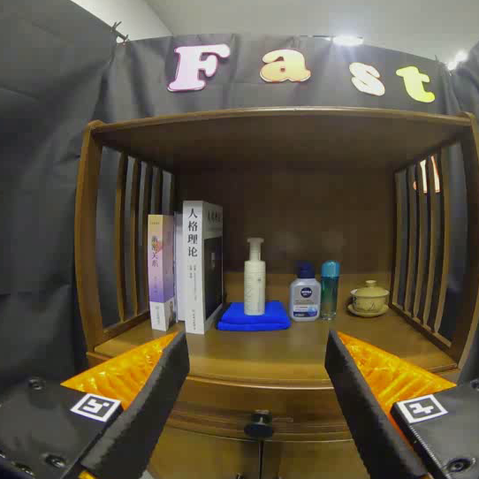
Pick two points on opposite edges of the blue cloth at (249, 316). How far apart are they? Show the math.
Real size: about 12.6 cm
Opposite edges: (219, 318), (287, 315)
Apparent size = sqrt((287 - 219)^2 + (318 - 315)^2) = 68 px
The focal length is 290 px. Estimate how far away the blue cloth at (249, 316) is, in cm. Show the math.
Depth = focal length * real size / apparent size = 290 * 12.6 / 68 = 53.7 cm
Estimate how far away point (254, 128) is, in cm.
38.8
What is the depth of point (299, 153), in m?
0.512
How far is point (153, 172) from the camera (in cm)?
58.6
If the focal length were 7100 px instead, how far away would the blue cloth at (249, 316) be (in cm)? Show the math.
Depth = focal length * real size / apparent size = 7100 * 12.6 / 68 = 1315.6 cm
